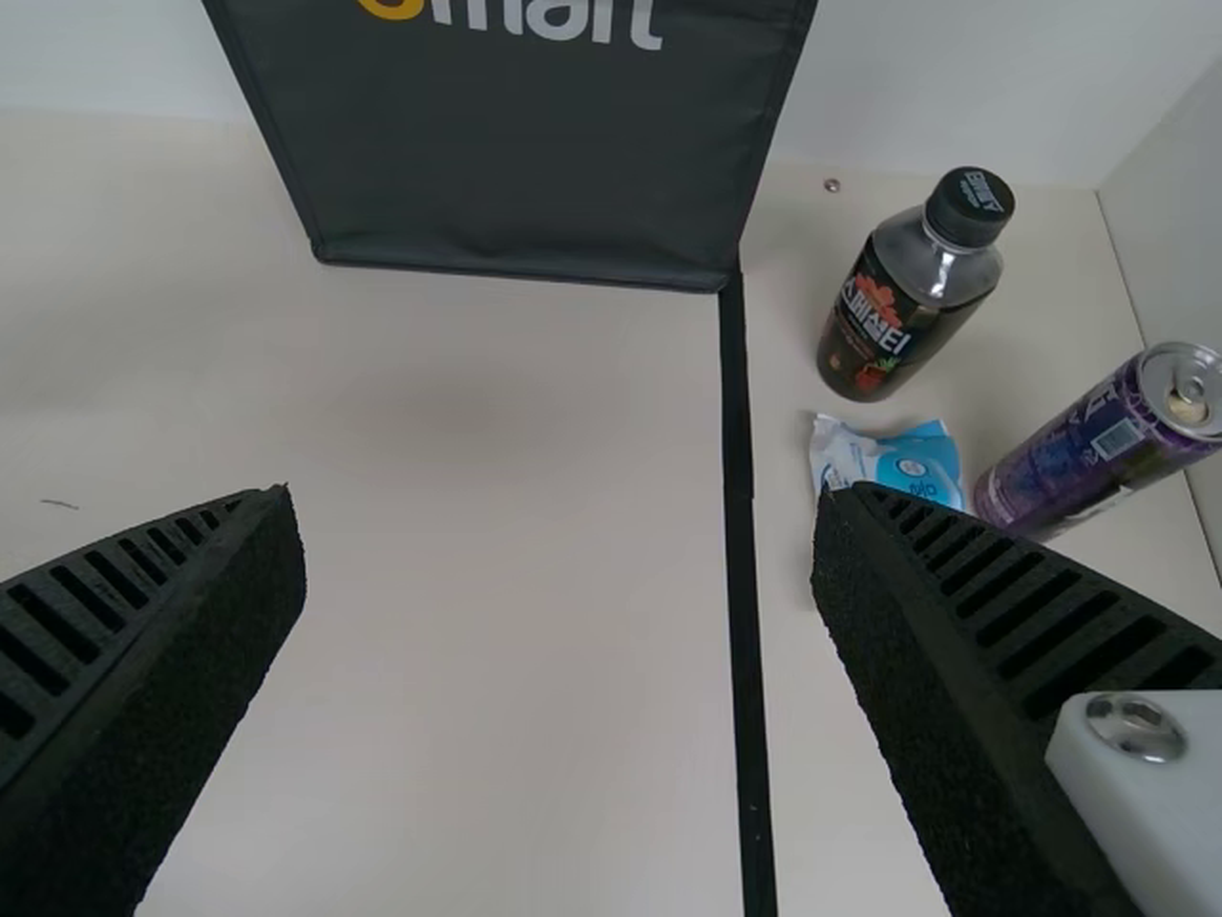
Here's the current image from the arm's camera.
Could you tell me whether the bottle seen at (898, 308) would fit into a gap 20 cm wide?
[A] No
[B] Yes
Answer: B
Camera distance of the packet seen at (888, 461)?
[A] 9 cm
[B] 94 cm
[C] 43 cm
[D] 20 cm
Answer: C
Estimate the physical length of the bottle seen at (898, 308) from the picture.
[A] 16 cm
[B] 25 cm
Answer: A
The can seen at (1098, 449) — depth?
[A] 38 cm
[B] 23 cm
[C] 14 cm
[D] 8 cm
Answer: A
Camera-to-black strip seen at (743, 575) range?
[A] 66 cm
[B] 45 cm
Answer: B
